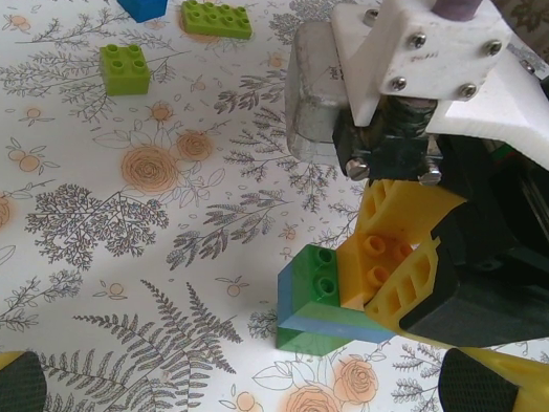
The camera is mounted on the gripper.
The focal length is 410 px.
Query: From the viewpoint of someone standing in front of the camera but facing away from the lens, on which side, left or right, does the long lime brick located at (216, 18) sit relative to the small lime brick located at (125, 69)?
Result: right
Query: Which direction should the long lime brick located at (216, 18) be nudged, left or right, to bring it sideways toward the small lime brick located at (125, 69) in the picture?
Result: left
